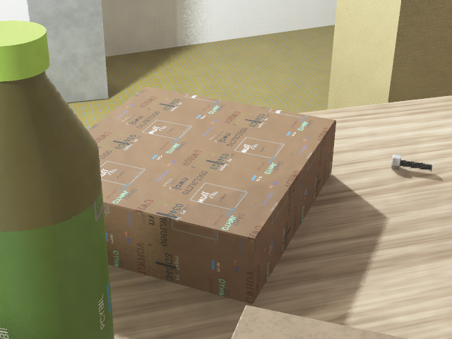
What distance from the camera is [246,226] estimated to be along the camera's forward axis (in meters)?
0.37

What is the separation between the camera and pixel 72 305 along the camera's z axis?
292 mm

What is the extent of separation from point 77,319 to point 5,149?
82mm

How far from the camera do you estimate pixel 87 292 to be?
0.30 m

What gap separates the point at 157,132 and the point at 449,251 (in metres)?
0.20

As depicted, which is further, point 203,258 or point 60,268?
point 203,258

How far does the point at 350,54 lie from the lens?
5.539ft

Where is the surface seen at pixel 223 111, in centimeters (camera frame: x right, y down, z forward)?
(-0.2, -4.1, 50.1)

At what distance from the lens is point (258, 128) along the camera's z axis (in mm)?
477

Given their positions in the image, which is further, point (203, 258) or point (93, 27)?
point (93, 27)

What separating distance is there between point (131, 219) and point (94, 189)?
107mm

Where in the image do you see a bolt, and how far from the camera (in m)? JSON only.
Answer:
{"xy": [408, 164], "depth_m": 0.514}

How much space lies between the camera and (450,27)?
1.50 metres

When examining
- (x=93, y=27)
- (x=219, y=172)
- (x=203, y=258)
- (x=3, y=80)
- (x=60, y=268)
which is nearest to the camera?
(x=3, y=80)

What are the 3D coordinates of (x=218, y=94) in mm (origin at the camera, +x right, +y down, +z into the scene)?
(-24, -239, 2296)

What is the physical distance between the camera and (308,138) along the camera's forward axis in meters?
0.47

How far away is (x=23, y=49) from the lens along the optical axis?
252 millimetres

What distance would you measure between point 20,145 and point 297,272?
0.20 metres
